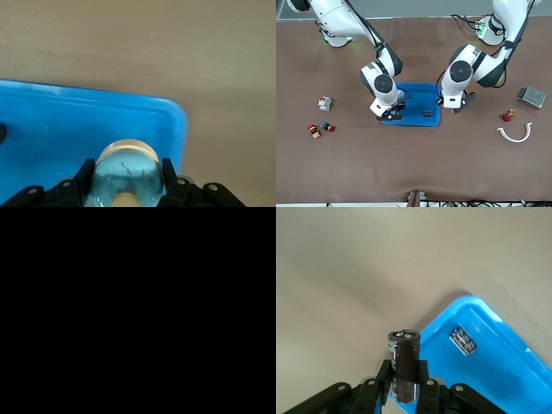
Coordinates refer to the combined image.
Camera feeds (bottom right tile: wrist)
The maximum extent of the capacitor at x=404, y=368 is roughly 6.6 cm.
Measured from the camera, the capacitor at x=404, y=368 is 14.4 cm away.
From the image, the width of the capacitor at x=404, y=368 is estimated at 2.5 cm.
